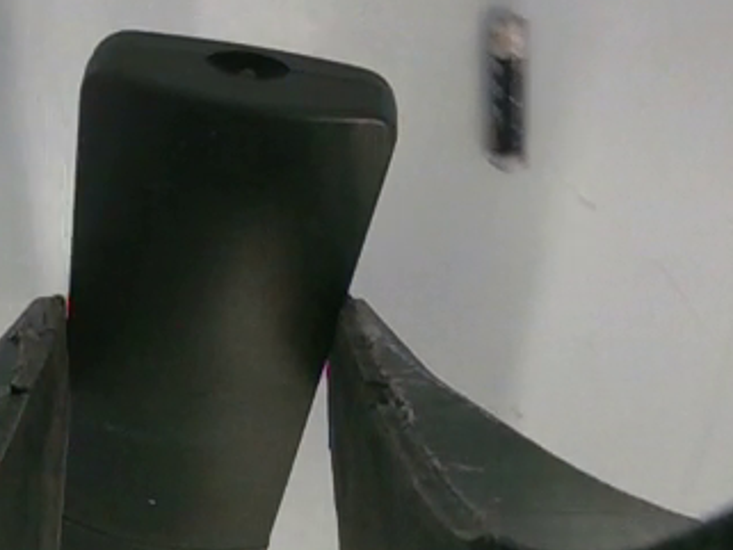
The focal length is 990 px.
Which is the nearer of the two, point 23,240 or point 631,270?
point 23,240

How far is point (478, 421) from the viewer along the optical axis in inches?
3.93

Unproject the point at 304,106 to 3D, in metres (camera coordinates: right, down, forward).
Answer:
(-0.008, -0.020, 0.115)

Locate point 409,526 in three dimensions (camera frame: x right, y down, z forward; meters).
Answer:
(0.003, 0.020, 0.082)

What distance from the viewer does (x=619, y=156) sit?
0.302 metres

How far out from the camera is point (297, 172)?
11.8 centimetres

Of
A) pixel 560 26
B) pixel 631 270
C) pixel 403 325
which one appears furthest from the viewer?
pixel 631 270

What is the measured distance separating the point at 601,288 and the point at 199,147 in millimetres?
228

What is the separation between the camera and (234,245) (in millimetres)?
122

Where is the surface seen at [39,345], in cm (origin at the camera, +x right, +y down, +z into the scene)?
(-4.0, 0.9, 11.8)

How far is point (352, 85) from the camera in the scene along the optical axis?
0.124 m

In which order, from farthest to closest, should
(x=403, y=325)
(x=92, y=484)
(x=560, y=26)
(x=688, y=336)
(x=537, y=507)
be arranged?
(x=688, y=336)
(x=403, y=325)
(x=560, y=26)
(x=92, y=484)
(x=537, y=507)

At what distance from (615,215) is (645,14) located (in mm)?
61

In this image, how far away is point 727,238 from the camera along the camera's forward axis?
0.330m

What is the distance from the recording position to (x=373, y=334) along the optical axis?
0.420 ft

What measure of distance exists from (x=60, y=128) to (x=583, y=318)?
0.175 metres

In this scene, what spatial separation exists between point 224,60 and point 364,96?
18 mm

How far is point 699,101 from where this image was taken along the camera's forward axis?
0.303 metres

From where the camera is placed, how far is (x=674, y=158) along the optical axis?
1.014ft

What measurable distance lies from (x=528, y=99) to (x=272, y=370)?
16.6 cm

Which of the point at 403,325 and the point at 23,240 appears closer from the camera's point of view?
the point at 23,240

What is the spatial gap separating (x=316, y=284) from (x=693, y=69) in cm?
20.3

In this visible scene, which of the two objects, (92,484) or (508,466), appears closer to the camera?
(508,466)
